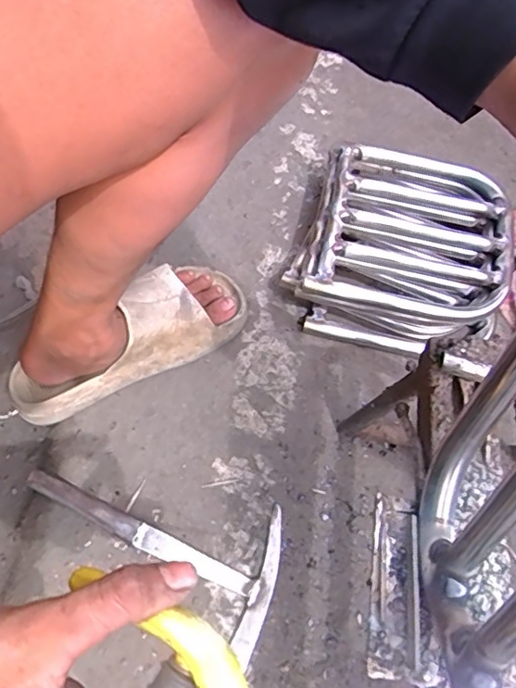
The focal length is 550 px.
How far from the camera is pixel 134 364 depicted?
65.2 cm

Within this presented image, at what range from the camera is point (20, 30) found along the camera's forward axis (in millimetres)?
276

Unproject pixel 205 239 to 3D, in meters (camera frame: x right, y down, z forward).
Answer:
(-0.074, -0.148, 0.777)

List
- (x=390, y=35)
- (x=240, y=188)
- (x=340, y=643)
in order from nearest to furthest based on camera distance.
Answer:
(x=390, y=35), (x=340, y=643), (x=240, y=188)

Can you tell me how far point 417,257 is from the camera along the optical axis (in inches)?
27.98

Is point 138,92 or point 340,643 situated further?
point 340,643

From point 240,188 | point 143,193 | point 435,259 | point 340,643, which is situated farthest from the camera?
point 240,188

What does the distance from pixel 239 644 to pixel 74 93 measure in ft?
1.680

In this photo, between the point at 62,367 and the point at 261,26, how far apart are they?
45.2cm

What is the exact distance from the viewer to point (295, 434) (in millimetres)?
657

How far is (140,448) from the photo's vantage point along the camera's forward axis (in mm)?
652

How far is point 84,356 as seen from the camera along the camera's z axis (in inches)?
23.47

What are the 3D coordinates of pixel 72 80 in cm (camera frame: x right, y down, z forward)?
(-9.8, -14.0, 28.9)

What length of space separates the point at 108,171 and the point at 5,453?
0.471 metres

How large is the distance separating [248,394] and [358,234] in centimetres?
26.1

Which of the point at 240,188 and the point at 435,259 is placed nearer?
the point at 435,259

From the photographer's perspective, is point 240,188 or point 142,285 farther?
point 240,188

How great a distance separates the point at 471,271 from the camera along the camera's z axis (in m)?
0.681

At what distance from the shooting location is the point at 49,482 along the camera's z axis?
615mm

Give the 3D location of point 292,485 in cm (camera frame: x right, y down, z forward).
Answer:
(3.9, 15.9, 63.1)

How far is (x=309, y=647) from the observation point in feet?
1.850

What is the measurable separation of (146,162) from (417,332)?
438 mm

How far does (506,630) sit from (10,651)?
224 millimetres
